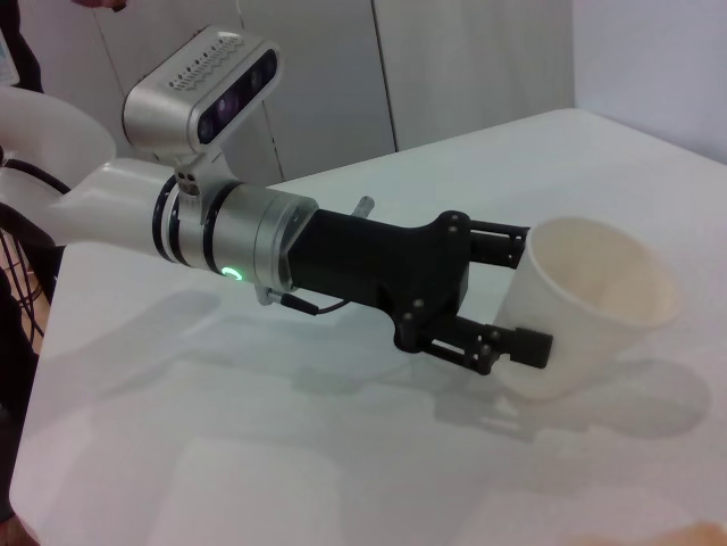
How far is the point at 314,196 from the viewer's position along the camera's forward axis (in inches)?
28.55

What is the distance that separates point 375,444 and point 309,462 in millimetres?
38

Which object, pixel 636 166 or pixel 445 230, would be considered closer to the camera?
pixel 445 230

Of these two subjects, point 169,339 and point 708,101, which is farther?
point 708,101

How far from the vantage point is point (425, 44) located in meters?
1.795

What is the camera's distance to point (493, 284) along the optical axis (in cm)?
51.8

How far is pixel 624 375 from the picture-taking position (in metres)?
0.409

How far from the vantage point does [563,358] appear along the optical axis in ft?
1.136

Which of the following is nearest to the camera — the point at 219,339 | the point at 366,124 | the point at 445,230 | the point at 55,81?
the point at 445,230

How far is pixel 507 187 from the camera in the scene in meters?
0.668

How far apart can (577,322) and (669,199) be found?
0.323 m

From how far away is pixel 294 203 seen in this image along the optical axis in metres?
0.372

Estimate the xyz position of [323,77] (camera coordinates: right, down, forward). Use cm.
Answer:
(-14.9, -61.0, 213.9)

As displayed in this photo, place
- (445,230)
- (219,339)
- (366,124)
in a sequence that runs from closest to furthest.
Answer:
(445,230) < (219,339) < (366,124)

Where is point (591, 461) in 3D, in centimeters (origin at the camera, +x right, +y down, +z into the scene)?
(11.3, 9.6, 35.6)

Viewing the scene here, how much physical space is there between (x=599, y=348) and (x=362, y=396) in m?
0.154

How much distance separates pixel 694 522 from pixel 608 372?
0.366ft

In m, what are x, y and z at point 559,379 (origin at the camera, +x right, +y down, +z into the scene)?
(0.100, 0.055, 0.367)

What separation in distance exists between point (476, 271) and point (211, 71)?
27.9 centimetres

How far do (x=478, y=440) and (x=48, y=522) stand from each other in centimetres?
23.8

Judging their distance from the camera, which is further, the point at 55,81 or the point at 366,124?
the point at 366,124

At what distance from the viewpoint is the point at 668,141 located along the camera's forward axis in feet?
2.298

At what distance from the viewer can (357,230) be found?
0.365 m
